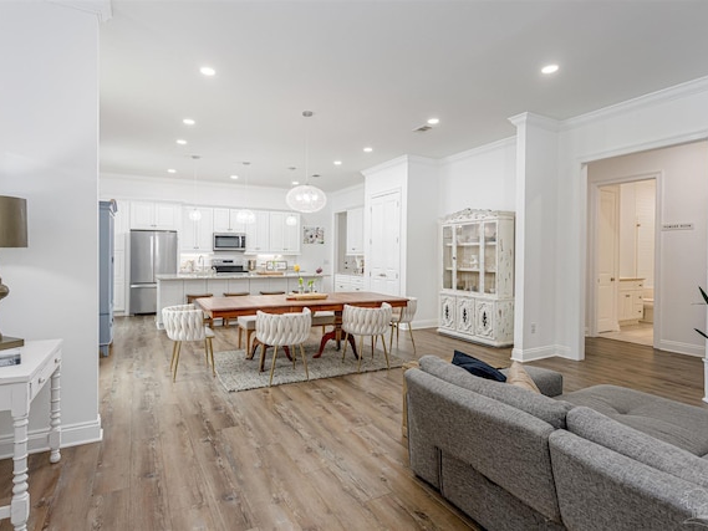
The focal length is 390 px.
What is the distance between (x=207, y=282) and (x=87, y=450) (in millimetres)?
4791

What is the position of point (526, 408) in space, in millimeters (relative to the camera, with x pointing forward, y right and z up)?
(1545, 682, -564)

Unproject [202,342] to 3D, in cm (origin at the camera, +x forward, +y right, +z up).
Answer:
(568, -221, -112)

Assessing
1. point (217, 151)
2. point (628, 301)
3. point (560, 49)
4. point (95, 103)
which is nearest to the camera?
point (95, 103)

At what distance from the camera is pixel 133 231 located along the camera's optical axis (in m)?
7.70

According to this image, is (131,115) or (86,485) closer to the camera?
(86,485)

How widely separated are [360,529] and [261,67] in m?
3.51

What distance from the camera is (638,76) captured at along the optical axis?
3.66 m

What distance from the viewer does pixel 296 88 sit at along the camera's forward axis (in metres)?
3.90

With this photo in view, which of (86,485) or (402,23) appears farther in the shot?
(402,23)

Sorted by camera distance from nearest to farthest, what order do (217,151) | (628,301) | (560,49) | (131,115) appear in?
1. (560,49)
2. (131,115)
3. (217,151)
4. (628,301)

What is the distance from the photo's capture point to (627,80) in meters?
3.73

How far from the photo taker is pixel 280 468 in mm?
2336

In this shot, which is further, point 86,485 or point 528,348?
point 528,348

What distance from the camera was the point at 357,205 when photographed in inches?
357

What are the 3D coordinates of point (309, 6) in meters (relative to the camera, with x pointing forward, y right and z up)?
(2.63, -0.30, 1.74)

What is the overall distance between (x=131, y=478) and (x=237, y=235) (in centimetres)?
700

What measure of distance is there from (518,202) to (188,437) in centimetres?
433

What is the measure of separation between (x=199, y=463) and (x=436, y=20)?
3.36m

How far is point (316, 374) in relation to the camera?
13.6ft

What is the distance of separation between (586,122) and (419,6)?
3105 millimetres

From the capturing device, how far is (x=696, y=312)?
16.7 ft

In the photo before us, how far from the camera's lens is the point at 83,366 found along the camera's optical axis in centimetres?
257
